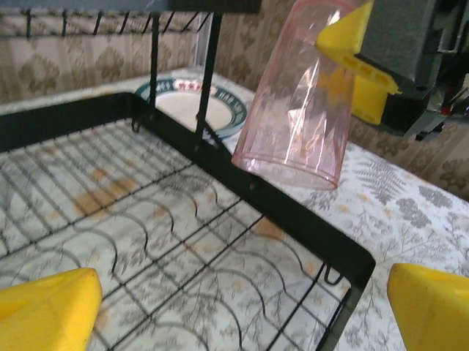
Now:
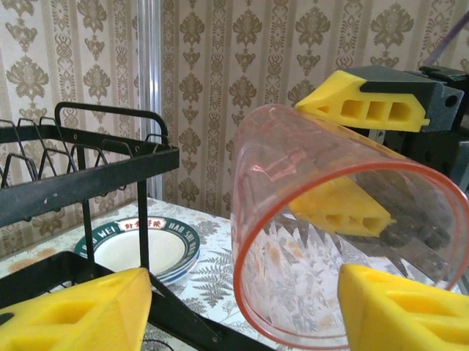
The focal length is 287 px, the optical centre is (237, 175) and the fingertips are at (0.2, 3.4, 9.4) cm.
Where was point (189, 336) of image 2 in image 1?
[229, 181]
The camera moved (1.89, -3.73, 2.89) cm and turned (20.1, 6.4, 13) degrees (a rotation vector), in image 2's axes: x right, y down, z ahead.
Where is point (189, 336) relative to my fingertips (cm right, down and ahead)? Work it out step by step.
Match in image 1: (229, 181)
Lens distortion: small
Without the rotation = (229, 181) rotated by (-20.1, -6.4, -13) degrees = (209, 292)
Shift in y = 292 - 336 = -44 px
Pixels from centre = 292 - 175 = 117 px
Depth = (focal length * move down - pixels from centre * move ahead) / shift = (287 * (-3.73) - 117 * 2.89) / (-44) = (-1070.51 - 338.13) / (-44) = -1408.64 / (-44) = 32.0 cm
Right of the camera: about -5.4 cm
Down from the camera: about 18.1 cm
Offset = (right, down, depth) - fingertips = (-5.4, 18.1, 32.0) - (0.2, 3.4, 9.4) = (-5.6, 14.7, 22.6) cm
If I closed now, would that point be between the fingertips? no
